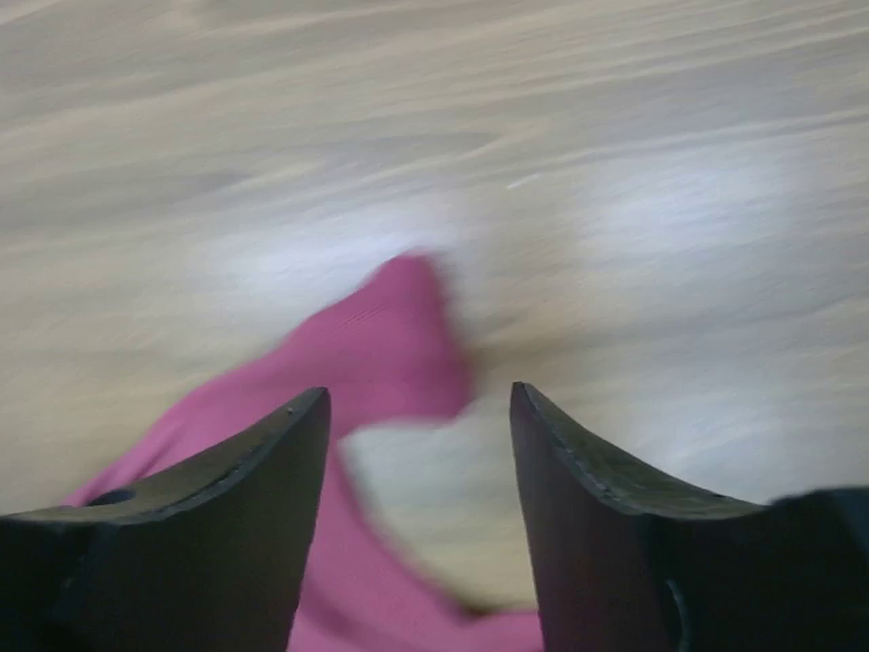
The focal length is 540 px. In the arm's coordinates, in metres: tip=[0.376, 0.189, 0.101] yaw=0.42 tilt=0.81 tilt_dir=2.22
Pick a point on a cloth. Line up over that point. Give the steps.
Cloth: at (387, 359)
Where the gripper would land: (469, 358)
Gap right in the picture ~ -0.035 m
Gap up in the picture ~ -0.001 m
Picture right, in the arm's axes = (cos(yaw), sin(yaw)) = (cos(0.42), sin(0.42)) = (0.913, 0.408)
Picture up, in the arm's axes = (-sin(yaw), cos(yaw)) = (-0.408, 0.913)
Move = gap right * picture right + gap up * picture up = -0.035 * (0.913, 0.408) + (-0.001) * (-0.408, 0.913) = (-0.032, -0.015) m
Goal = tip + move = (0.376, 0.189) + (-0.032, -0.015) = (0.344, 0.174) m
Length of the move = sqrt((-0.032)**2 + (-0.015)**2) = 0.035 m
Lined up already (within 0.02 m)? 0.035 >= 0.02, so no
